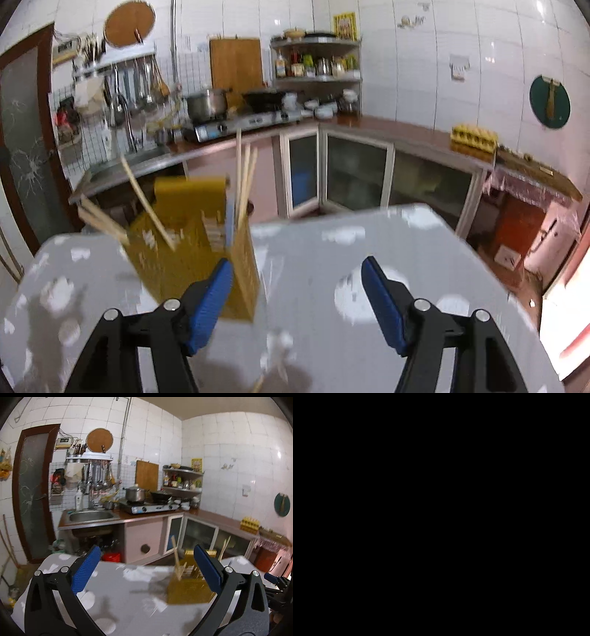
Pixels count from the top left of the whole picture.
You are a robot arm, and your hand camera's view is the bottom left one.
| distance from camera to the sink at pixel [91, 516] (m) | 1.03 |
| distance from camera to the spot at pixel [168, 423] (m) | 1.69 |
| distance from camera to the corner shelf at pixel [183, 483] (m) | 1.85 |
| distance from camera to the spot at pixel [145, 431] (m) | 1.49 |
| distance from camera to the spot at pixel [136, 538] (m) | 1.24 |
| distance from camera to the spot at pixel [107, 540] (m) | 1.38 |
